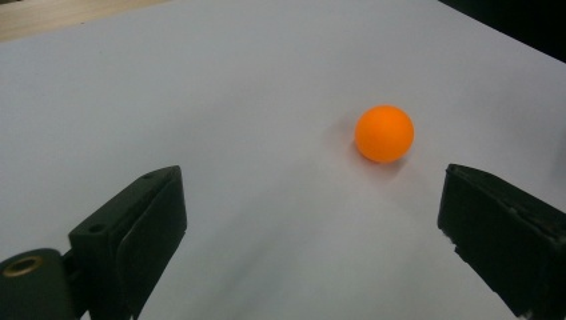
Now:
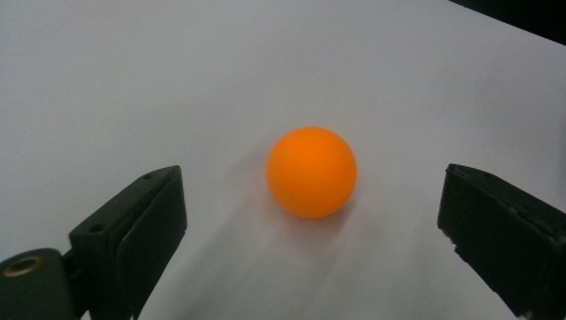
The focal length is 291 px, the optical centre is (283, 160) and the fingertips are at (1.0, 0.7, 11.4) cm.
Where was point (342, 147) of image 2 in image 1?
[405, 121]
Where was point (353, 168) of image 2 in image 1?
[411, 135]
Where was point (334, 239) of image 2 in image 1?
[389, 183]
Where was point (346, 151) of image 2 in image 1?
[408, 124]
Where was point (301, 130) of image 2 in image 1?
[379, 108]
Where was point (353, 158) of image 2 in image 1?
[412, 128]
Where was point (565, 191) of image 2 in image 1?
[562, 189]
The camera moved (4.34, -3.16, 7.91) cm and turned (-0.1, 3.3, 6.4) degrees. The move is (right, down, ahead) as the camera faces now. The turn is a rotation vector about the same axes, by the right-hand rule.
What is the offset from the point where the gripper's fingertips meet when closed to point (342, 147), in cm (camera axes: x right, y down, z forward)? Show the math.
Same point in image 1: (405, 121)
Lens distortion: small
Without the rotation = (405, 121) rotated by (0.1, -3.3, -6.4) degrees = (381, 109)
Shift in x = 381 - 342 = 39 px
Pixels from centre = 381 - 283 = 98 px
Depth = (focal length × move right - pixels from centre × move ahead) / shift = (291 × 4.34 - 98 × 7.91) / 39 = (1262.94 - 775.18) / 39 = 487.76 / 39 = 12.5 cm
Right of the camera = (x - centre x) × depth / focal length = (342 - 283) × 12.5 / 291 = 2.5 cm
Down from the camera = (y - centre y) × depth / focal length = (147 - 160) × 12.5 / 291 = -0.6 cm
From the fingertips = (right, down, depth) - fingertips = (2.5, -0.6, 12.5) - (1.0, 0.7, 11.4) = (1.5, -1.3, 1.1) cm
Between the fingers? maybe
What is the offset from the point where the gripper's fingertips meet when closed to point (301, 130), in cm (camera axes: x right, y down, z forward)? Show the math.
Same point in image 1: (379, 108)
Lens distortion: small
Without the rotation = (379, 108) rotated by (0.1, -3.3, -6.4) degrees = (355, 99)
Shift in x = 355 - 301 = 54 px
Pixels from centre = 355 - 283 = 72 px
Depth = (focal length × move right - pixels from centre × move ahead) / shift = (291 × 4.34 - 72 × 7.91) / 54 = (1262.94 - 569.52) / 54 = 693.42 / 54 = 12.8 cm
Right of the camera = (x - centre x) × depth / focal length = (301 - 283) × 12.8 / 291 = 0.8 cm
Down from the camera = (y - centre y) × depth / focal length = (130 - 160) × 12.8 / 291 = -1.3 cm
From the fingertips = (right, down, depth) - fingertips = (0.8, -1.3, 12.8) - (1.0, 0.7, 11.4) = (-0.2, -2.0, 1.4) cm
Between the fingers? no
